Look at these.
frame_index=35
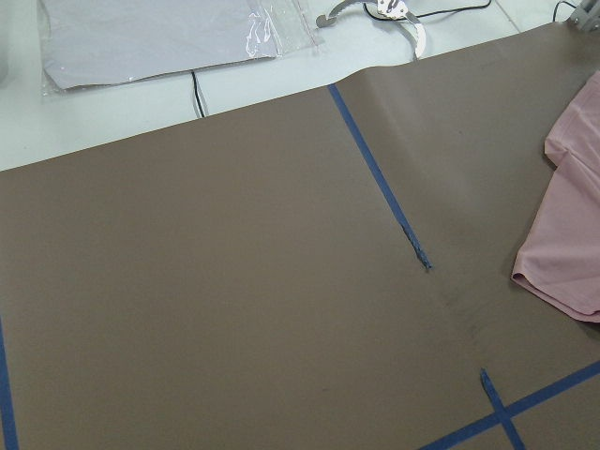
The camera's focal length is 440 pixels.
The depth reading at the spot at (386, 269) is 44.4 cm.
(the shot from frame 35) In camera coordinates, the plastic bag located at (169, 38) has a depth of 67.7 cm.
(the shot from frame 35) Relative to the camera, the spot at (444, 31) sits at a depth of 73.3 cm.
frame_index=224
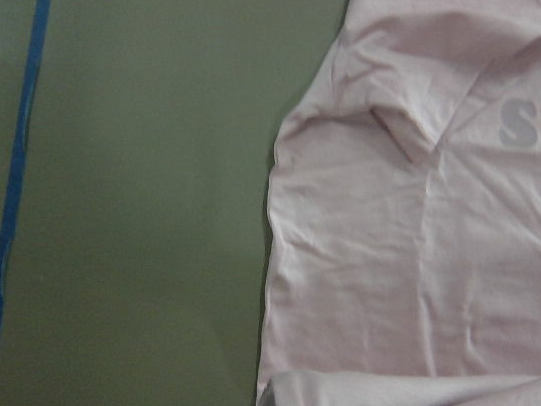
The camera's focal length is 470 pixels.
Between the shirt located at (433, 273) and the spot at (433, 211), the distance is 4.0 cm.
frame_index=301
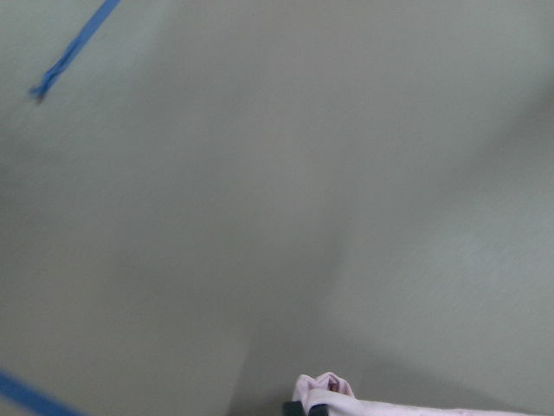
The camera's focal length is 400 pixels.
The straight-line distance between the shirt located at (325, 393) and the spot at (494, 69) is 26.0 cm.
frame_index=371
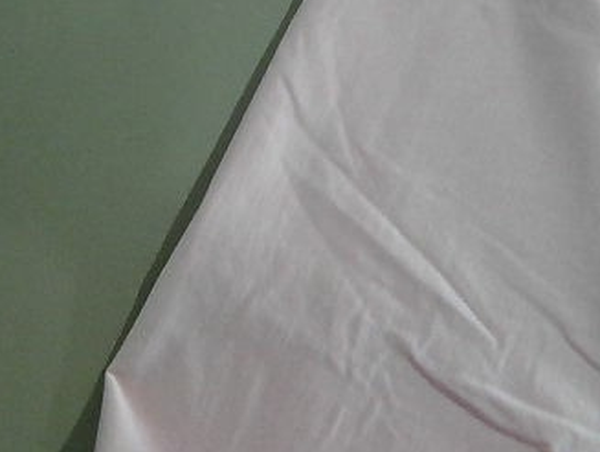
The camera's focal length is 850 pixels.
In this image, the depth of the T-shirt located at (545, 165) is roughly 31.2 cm.
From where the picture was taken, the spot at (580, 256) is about 31.3 cm away.
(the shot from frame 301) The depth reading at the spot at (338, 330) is 22.5 cm.
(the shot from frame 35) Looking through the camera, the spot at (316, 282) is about 43.3 cm away.
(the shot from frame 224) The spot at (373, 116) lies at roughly 30.7 cm from the camera.
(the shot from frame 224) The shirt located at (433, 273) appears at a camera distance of 29.2 cm.
